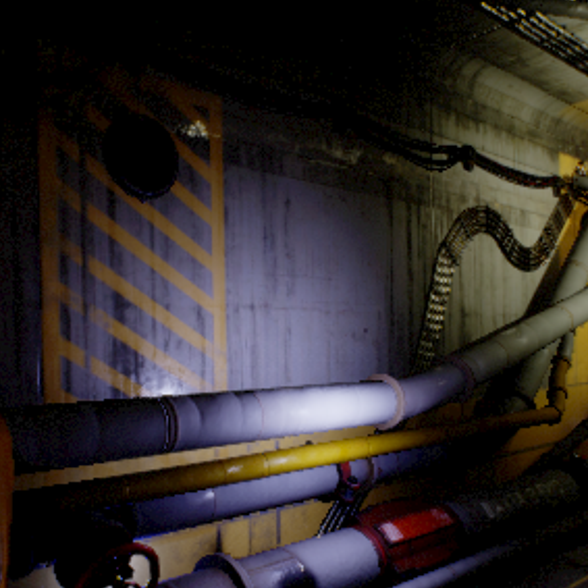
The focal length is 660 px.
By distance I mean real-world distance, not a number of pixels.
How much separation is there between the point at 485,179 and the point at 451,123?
119 cm

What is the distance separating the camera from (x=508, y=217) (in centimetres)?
1173

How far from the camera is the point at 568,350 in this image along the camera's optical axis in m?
11.6

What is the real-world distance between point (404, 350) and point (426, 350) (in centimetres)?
45

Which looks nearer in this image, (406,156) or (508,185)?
(406,156)

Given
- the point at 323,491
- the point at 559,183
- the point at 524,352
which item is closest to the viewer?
the point at 323,491

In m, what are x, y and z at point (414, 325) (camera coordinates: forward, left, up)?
(9.74, -1.76, -0.50)

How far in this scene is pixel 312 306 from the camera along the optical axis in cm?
833

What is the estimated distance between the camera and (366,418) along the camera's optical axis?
7119 millimetres

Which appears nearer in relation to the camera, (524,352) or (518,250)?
(524,352)

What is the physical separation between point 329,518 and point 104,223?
4.51 m

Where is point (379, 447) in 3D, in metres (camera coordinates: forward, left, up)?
(7.36, -0.96, -1.76)

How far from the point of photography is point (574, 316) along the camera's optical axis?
10.6m

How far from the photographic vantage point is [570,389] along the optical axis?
13048mm

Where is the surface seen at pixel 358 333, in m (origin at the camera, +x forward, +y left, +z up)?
(8.89, -0.86, -0.57)

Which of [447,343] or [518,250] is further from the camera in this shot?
[518,250]

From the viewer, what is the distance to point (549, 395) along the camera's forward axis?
36.1 feet

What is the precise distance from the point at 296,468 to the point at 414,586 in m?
1.84

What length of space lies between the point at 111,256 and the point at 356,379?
379 cm

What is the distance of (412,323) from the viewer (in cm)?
971

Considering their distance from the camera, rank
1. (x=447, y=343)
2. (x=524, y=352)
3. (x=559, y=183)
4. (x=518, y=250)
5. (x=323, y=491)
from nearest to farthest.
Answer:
(x=323, y=491) < (x=524, y=352) < (x=447, y=343) < (x=518, y=250) < (x=559, y=183)

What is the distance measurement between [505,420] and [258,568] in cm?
467

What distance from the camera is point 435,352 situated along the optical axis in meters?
10.1
